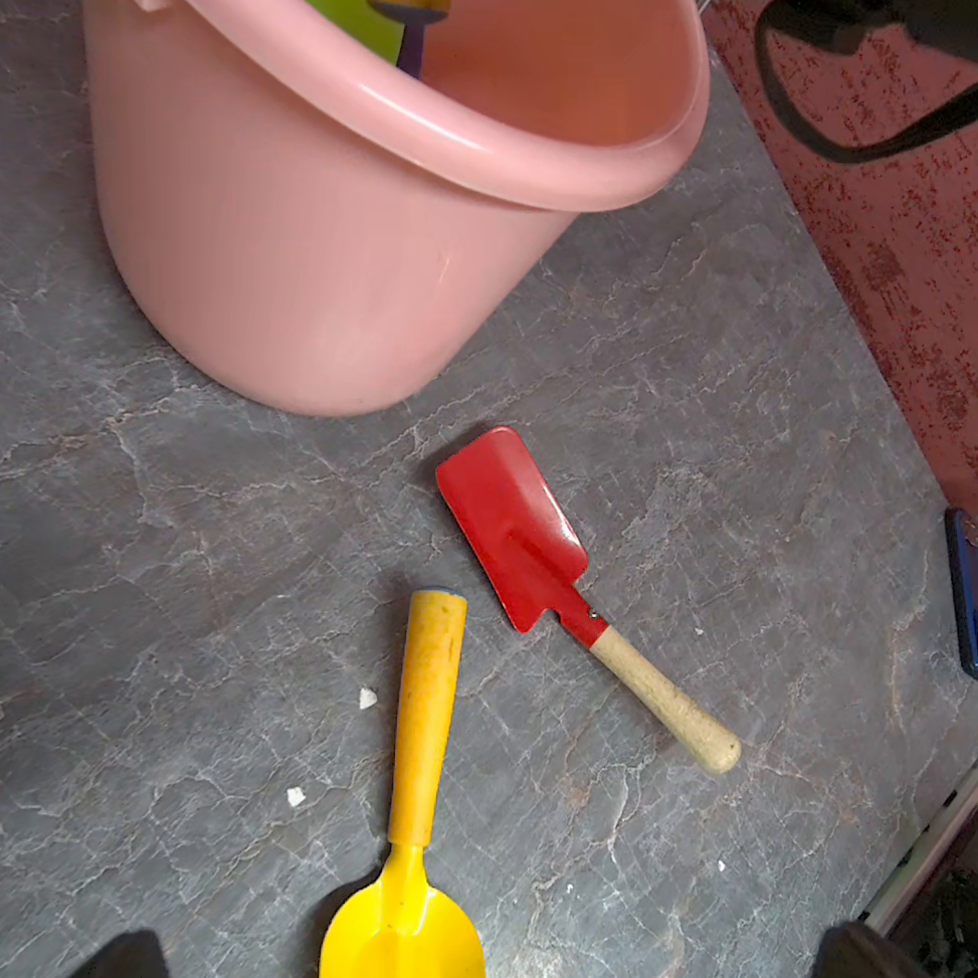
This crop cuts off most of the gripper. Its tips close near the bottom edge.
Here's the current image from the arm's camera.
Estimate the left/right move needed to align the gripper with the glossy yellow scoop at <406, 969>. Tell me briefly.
Best guess: 3.3 cm left.
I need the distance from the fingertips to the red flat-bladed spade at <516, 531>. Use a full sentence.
The fingertips are 28.3 cm from the red flat-bladed spade at <516, 531>.
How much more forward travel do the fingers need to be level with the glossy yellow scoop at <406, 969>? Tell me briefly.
That'd be 11.2 cm.
